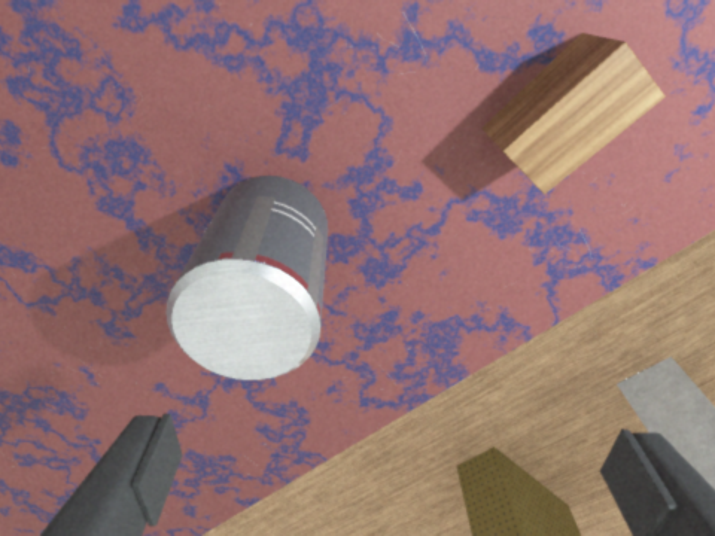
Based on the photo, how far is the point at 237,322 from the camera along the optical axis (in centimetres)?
20.6

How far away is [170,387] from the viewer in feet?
1.261

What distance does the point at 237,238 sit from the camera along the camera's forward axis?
0.208 m

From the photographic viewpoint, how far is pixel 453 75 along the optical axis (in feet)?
0.834

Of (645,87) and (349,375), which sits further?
(349,375)

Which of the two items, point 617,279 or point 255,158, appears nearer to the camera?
point 255,158

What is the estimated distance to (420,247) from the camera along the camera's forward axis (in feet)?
1.029

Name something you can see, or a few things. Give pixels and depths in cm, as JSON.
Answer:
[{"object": "can", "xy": [253, 282], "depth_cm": 19.4}, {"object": "block", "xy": [574, 109], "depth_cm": 22.3}]

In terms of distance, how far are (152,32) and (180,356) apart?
0.243m

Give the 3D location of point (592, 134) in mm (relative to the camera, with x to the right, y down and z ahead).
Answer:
(116, -66, 230)

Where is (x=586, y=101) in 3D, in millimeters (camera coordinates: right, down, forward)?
(109, -79, 221)

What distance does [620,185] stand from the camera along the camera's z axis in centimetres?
29.3

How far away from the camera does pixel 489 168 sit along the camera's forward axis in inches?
11.19

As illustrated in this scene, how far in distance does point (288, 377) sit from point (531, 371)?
4.944ft

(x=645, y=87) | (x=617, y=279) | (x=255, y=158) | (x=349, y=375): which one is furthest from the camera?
(x=349, y=375)

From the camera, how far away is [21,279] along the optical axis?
320 mm

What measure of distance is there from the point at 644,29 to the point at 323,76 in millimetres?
170

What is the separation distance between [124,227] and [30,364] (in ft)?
0.581
